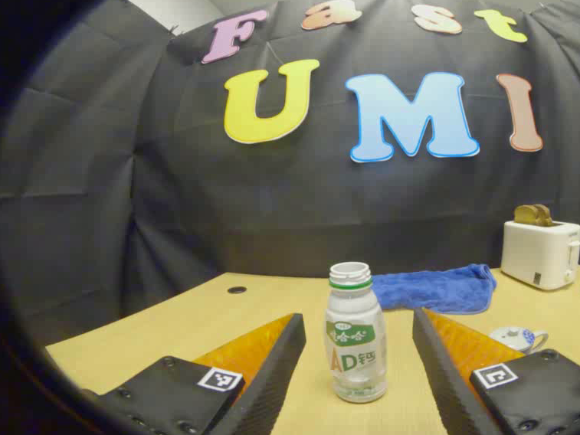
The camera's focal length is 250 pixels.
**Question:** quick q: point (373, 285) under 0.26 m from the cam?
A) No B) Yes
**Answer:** A

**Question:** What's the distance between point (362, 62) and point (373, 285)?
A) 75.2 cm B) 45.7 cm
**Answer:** A

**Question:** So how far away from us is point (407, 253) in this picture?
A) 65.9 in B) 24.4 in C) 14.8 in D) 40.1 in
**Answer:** B

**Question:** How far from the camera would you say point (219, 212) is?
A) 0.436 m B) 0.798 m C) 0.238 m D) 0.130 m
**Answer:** B

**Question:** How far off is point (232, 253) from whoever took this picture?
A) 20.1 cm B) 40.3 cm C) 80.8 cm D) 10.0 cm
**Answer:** C

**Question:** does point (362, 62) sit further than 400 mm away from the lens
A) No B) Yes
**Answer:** B

